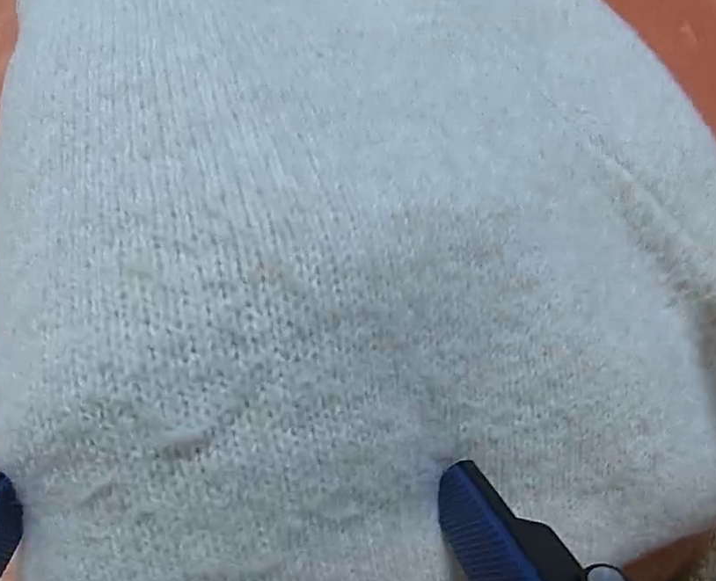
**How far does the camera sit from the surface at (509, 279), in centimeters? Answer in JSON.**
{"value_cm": 13.2}

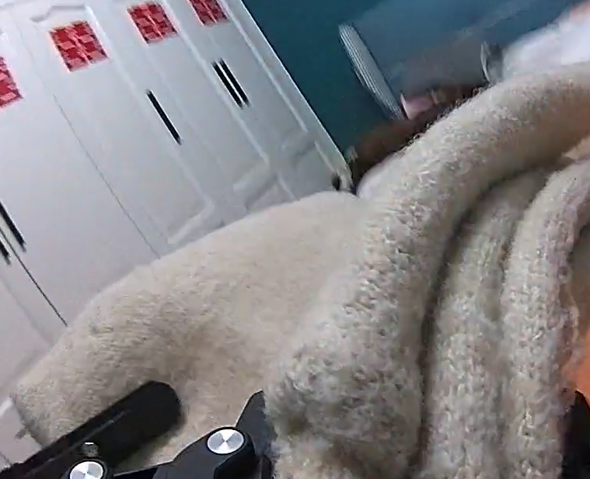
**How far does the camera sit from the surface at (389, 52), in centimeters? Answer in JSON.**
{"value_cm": 187.9}

